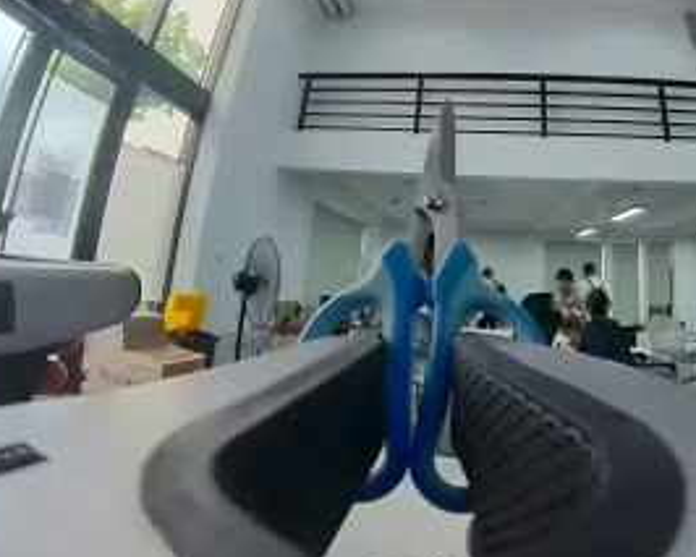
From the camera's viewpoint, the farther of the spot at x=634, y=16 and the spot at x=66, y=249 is the spot at x=634, y=16.
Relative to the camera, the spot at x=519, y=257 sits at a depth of 23.4 ft.
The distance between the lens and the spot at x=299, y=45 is 14.2 ft.
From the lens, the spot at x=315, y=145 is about 14.4 ft away.
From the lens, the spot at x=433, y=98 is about 13.4 ft away.
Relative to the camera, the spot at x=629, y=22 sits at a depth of 10.6 ft.
